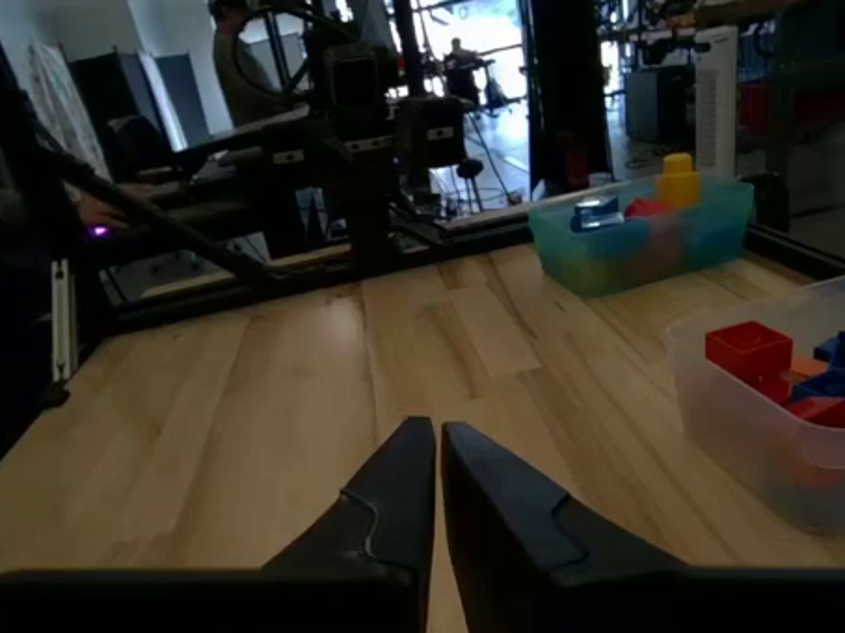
[request] Which way, and how far, should the hand shift sideways to be centered on the red block at (x=747, y=347)? Use centimeters. Just the number. Positive means right.
[reply] 19.9
[request] How much do the fingers need to go left or right to get in line with the blue block at (x=834, y=384)? Use centimeters. Just the number. Count right as positive.
[reply] 22.1
[request] Teleop check — nudging the hand 10 centimeters forward, would it still be short of the blue block at (x=834, y=384)?
[reply] Yes.
[request] Would the red block at (x=747, y=347) remain out ahead of the end effector after it moves 40 centimeters forward?
[reply] No.
